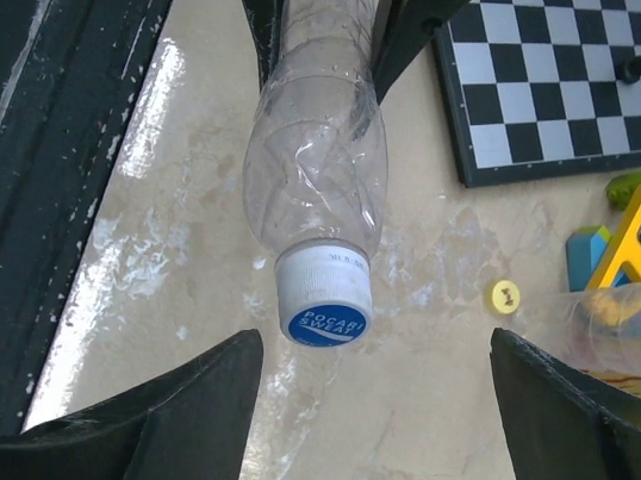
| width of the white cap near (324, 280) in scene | 28 millimetres |
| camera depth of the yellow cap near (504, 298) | 398 millimetres |
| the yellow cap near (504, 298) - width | 31 millimetres |
